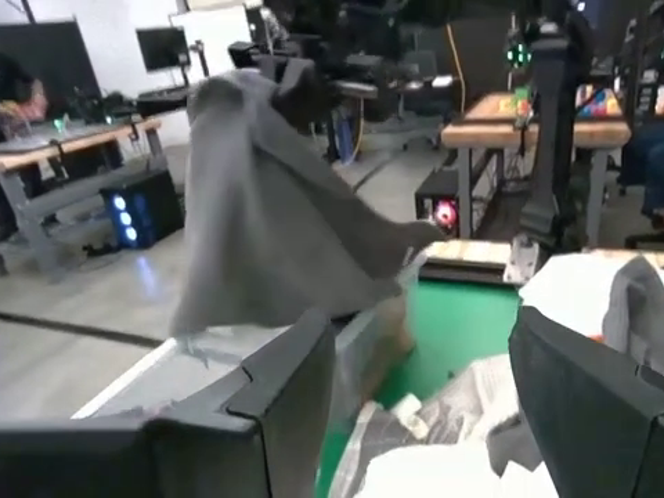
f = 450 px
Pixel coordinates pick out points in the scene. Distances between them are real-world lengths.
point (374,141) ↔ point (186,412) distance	539 centimeters
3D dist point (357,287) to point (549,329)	43 centimeters
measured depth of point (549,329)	9 centimeters
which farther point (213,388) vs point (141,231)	Point (141,231)
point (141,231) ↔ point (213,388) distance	380 centimeters
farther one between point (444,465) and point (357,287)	Point (357,287)
